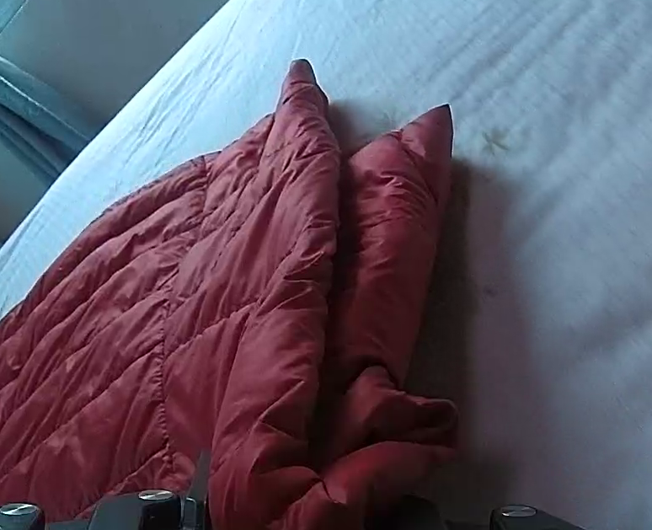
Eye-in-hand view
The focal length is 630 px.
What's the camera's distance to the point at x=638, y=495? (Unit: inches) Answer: approx. 4.9in
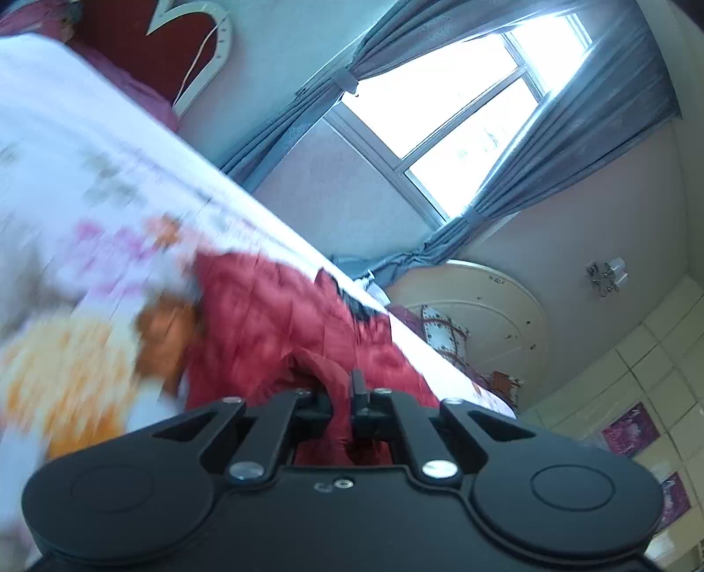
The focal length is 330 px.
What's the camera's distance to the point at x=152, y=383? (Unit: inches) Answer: approx. 8.5in
